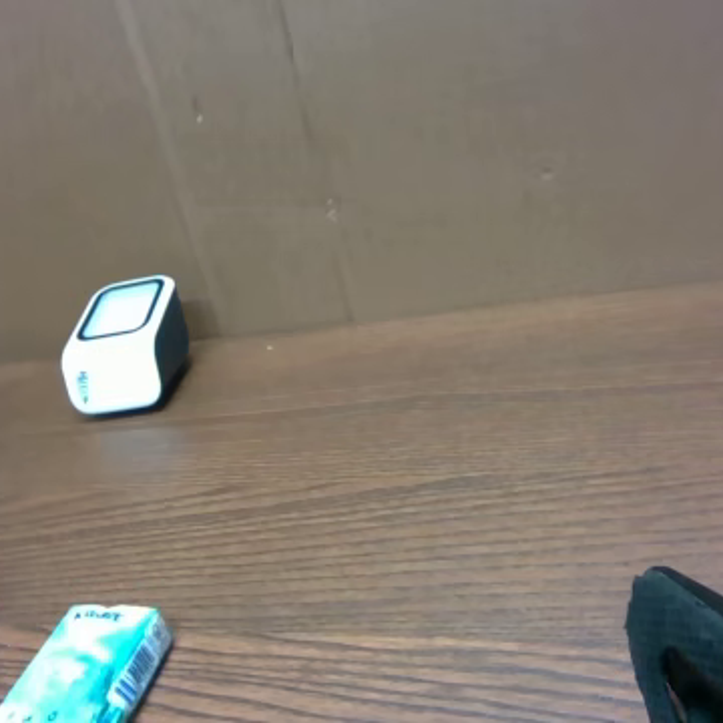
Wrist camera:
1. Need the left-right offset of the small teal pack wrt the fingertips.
10.8 centimeters left
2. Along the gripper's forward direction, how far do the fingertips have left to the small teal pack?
13.1 centimeters
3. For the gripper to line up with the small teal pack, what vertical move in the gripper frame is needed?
18.2 centimeters down
